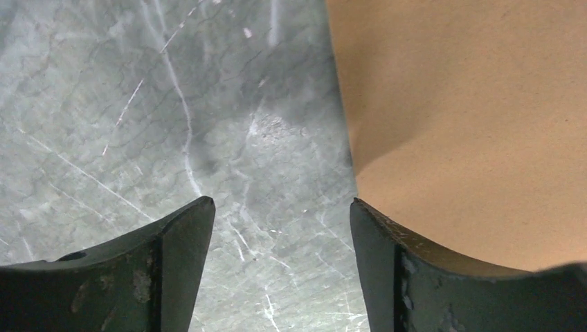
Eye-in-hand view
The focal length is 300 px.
Q1. Is the surface at <572, 138> nearer the camera than the surface at <493, 68>, or is it the reverse? Reply in plain English.
A1. The surface at <493, 68> is nearer the lens.

Q2. Quick one: the surface at <493, 40> or the surface at <532, 123>, which is farther out from the camera? Reply in plain English.
A2. The more distant is the surface at <532, 123>.

Q3. Report the depth value at the surface at <266, 61>. Answer in inches. Reply in plain English.
A3. 4.9 inches, roughly.

Q4. So how far is the surface at <532, 123> from the surface at <511, 15>, in inches? Reply in plain English.
A4. About 2.3 inches apart.

Q5. Tell me the distance from the camera to the surface at <264, 99>. Answer in inches. Reply in plain English.
A5. Estimated at 5.3 inches.

Q6. Camera-to-surface at <511, 15> range, in inches? Reply in plain English.
A6. Maybe 4.5 inches.

Q7. Tell me how far it is between the surface at <493, 68> and the surface at <266, 61>. Answer in inches. Reply in plain English.
A7. Close to 3.9 inches.

